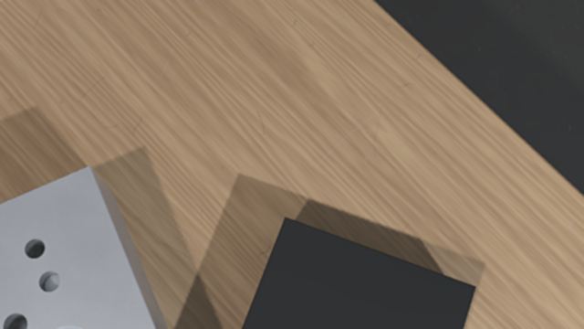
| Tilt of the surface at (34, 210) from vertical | 90 degrees |
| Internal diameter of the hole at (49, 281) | 11 mm |
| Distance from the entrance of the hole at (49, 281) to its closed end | 10 mm |
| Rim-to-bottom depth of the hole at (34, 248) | 19 mm |
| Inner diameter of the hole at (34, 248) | 11 mm |
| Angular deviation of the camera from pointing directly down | 18 degrees |
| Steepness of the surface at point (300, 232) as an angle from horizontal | 0 degrees |
